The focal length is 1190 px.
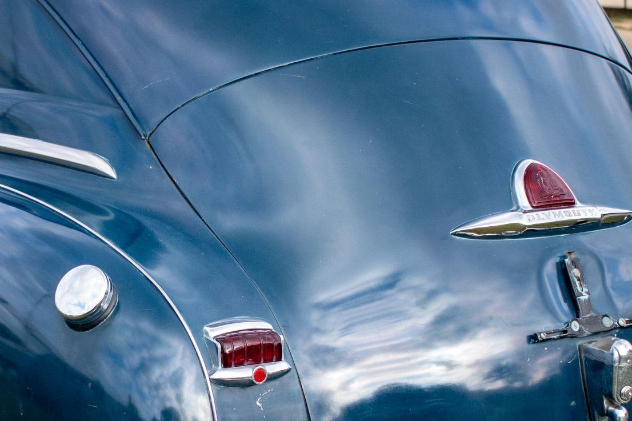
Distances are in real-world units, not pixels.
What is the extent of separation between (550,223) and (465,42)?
1.52 ft

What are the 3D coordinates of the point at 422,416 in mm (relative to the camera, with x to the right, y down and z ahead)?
(195, 379, 2172)

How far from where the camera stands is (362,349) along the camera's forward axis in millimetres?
2165

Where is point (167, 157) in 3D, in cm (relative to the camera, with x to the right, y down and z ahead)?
(-30, -10, 236)

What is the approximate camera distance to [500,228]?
92.2 inches

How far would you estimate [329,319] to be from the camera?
2166mm

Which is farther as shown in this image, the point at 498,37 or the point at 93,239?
the point at 498,37

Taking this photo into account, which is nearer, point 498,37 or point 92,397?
point 92,397

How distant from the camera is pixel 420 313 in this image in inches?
87.7

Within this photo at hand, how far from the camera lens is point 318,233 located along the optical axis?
2.26 metres

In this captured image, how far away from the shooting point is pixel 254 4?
2554mm

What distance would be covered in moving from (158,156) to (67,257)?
32cm

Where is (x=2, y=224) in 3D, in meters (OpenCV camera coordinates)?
(-0.61, 0.03, 2.27)

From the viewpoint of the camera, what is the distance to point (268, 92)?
2.41 meters

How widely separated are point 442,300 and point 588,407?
0.36 m

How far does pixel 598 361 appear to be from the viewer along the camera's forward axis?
7.48 ft

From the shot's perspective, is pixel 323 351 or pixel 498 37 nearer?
pixel 323 351

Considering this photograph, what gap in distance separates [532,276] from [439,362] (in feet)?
0.89

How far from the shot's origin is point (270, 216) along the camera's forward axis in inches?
89.3

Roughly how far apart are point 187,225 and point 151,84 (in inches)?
14.0

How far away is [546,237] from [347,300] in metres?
0.45
